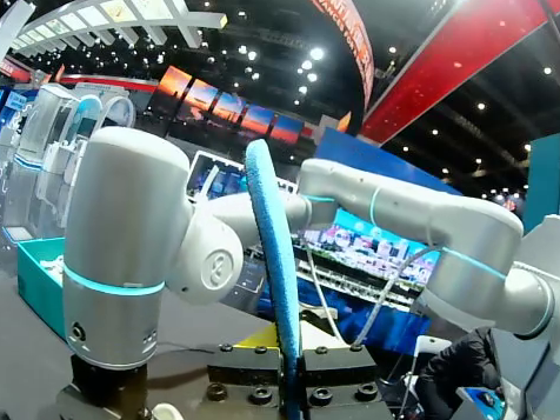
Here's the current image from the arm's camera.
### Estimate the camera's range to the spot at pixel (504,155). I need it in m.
That's 3.978 m.

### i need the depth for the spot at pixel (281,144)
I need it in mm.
6126 mm, roughly.

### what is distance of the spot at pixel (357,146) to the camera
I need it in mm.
Its depth is about 2442 mm.

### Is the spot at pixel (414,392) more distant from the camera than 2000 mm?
no

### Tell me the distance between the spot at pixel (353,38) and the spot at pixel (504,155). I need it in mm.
It's about 4337 mm.

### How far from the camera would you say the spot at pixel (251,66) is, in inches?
I'd estimate 218.3 in.

